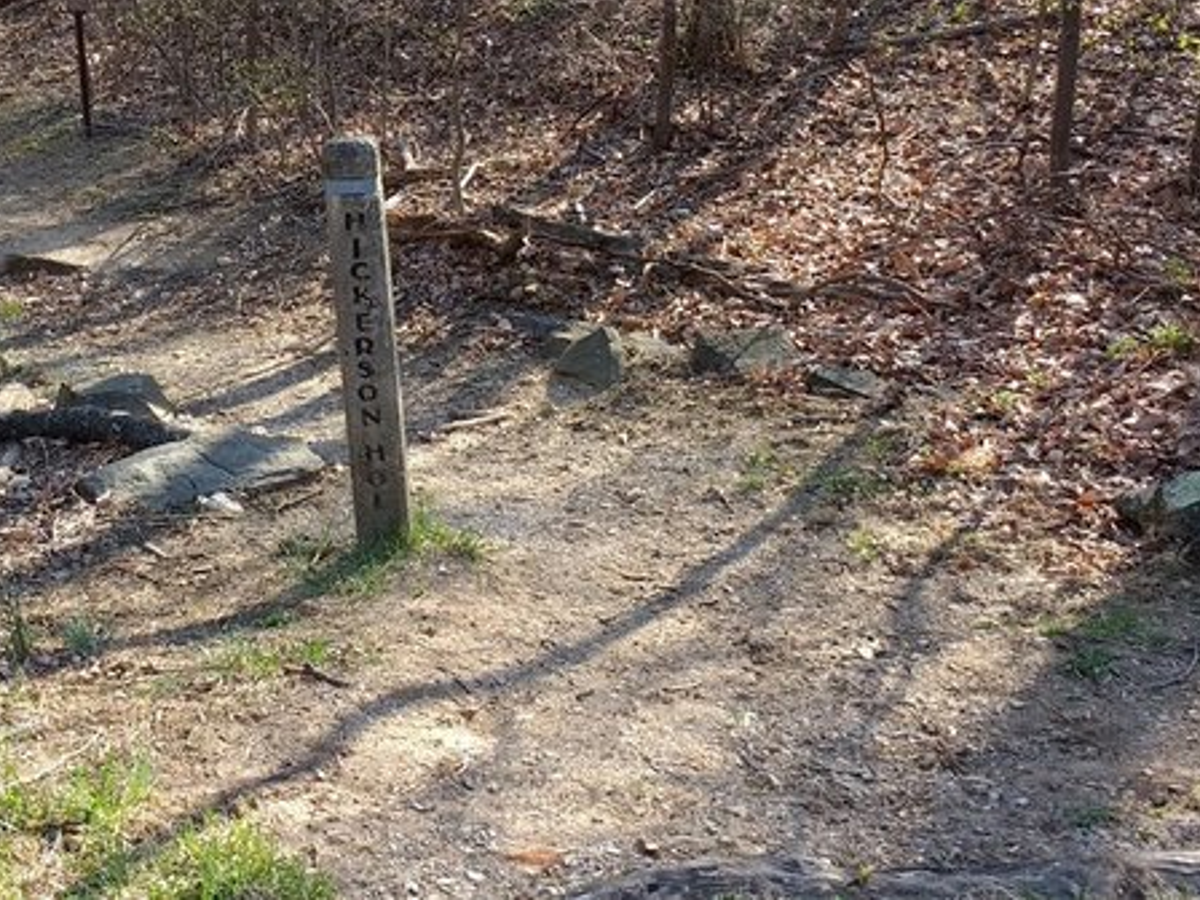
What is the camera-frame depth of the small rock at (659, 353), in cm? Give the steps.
Edges: (624, 349), (688, 353)
Actual span parallel to the image plane ≈ 34.4 cm
Span in the image = √((688 - 624)² + (353 - 349)²) = 64 px
Focal length ≈ 1570 px
Distance from the camera = focal length × actual span / span in the image = 1570 × 34.4 / 64 = 843.9 cm
